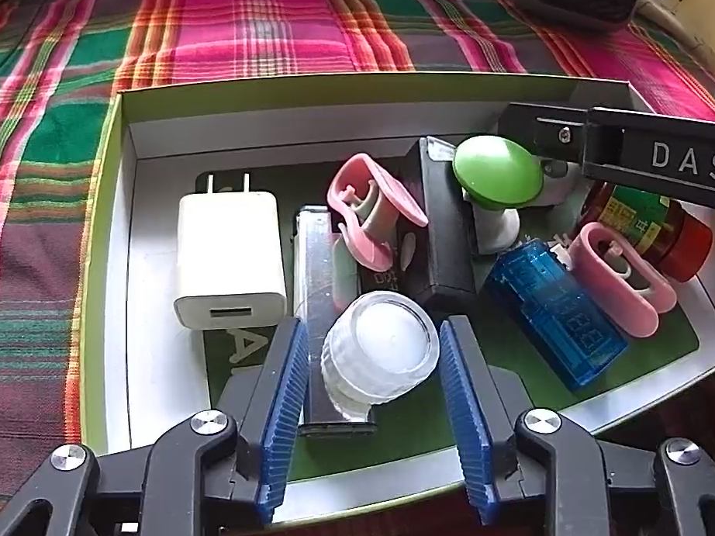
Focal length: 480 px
For someone standing behind the camera and facing the same way, is the green lid to their left or right of the white charger? Answer: Right
If the green lid were shoved to the left across the picture, would it head toward the middle or the edge? Answer: The middle
